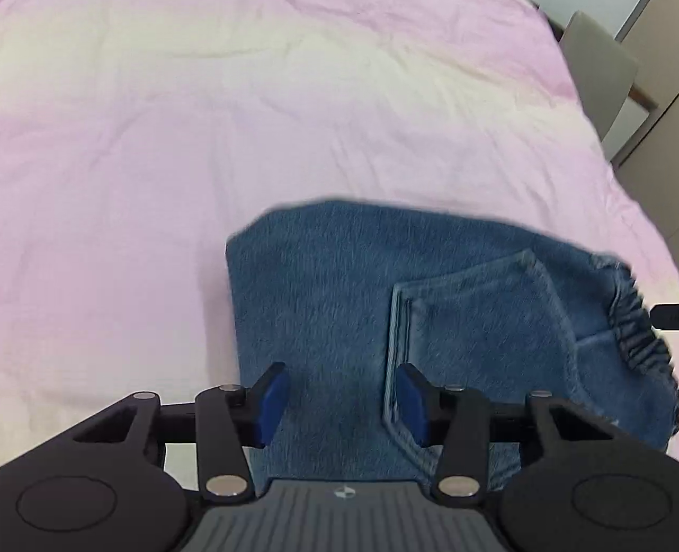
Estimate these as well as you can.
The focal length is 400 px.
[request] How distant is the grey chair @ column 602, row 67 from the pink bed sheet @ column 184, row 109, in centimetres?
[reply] About 127.4 centimetres apart.
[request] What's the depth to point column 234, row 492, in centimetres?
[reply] 5.9 centimetres or so.
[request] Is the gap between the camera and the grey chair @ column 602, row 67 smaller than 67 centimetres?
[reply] Nope
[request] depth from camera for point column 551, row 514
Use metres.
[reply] Depth: 0.048 metres.
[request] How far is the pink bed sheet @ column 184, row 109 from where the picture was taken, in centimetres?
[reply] 31.8 centimetres from the camera.
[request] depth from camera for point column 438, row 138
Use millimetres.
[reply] Around 426 millimetres.
